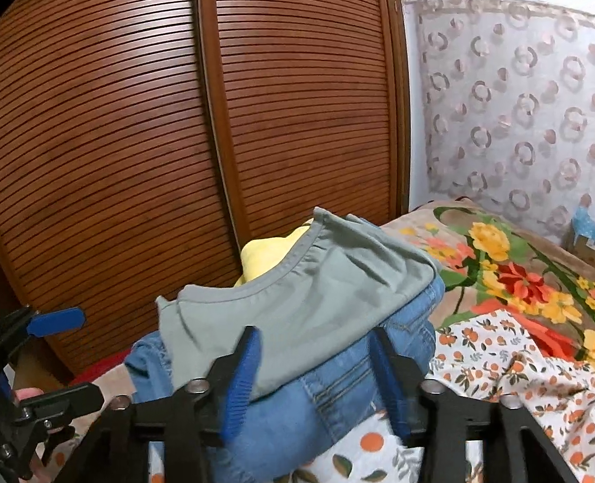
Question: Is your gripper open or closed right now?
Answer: Open

Question: Which is further into the scene, point column 175, row 243 or point column 201, row 424?
Answer: point column 175, row 243

Question: Estimate the camera's range to point column 191, row 57. Use cm. Just the number.
Answer: 57.1

Question: Out of point column 247, row 138 and point column 303, row 247, which is closer in?
Answer: point column 303, row 247

Question: I'd like the distance from the camera to the bed at column 519, row 290. Use cm. Just the number.
Answer: 66.8

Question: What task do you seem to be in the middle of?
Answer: Handling or sorting clothes

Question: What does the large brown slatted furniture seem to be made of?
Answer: Wood

